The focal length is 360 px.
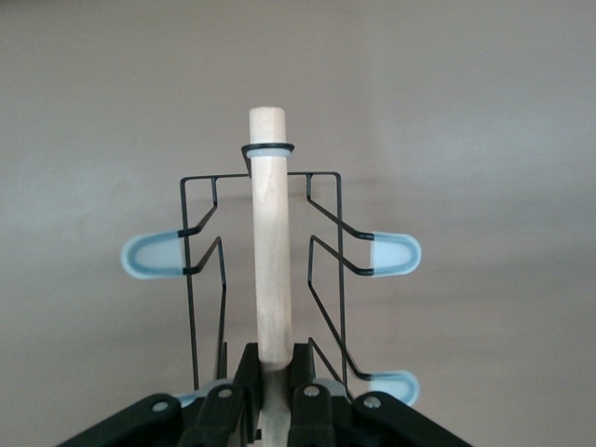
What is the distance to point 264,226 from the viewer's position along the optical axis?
0.452 feet

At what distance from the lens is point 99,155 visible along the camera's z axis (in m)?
0.436

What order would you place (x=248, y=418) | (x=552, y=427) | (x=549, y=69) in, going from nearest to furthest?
(x=248, y=418) < (x=549, y=69) < (x=552, y=427)

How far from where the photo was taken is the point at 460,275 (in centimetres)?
42.9

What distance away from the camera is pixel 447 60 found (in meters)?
0.409

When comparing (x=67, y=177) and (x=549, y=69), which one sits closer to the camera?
(x=549, y=69)

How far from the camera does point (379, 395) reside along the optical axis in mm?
112

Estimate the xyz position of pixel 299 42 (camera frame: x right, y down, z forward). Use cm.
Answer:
(-0.2, -21.4, 41.5)

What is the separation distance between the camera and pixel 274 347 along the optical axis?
13.9 centimetres

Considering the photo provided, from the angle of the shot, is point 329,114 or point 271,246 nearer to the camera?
point 271,246

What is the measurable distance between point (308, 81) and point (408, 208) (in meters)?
0.188

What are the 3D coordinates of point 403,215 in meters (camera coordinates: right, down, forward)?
(0.121, -0.014, 0.426)

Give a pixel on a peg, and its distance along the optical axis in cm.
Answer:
(155, 254), 15.6 cm

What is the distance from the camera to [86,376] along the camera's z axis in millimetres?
460

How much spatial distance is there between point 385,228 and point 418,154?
0.311 feet

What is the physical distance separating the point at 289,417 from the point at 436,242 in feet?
1.099

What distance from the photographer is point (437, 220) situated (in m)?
0.425

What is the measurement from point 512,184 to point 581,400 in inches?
10.87
